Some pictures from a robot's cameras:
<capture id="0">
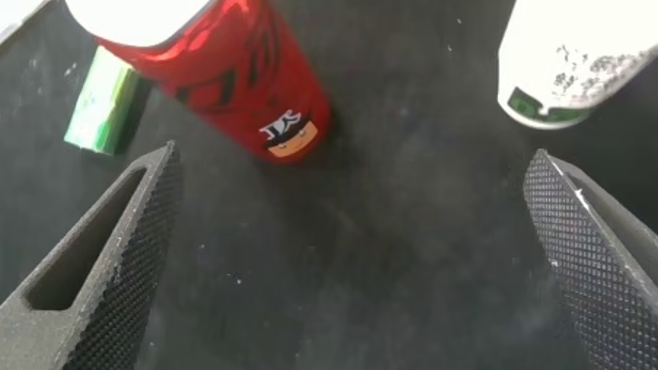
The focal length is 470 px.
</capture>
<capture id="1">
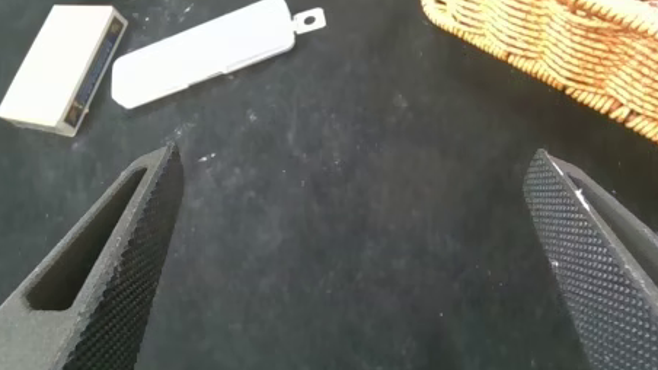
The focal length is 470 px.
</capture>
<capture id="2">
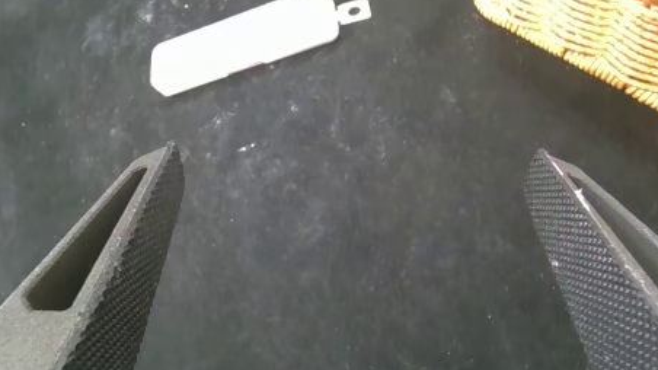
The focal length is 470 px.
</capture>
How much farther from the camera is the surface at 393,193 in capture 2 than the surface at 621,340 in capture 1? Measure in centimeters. 15.1cm.
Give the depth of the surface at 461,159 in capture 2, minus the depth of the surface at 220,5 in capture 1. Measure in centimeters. -9.2cm.
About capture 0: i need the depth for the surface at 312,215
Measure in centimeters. 25.9cm.
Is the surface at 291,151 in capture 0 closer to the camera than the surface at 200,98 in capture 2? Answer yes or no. Yes.
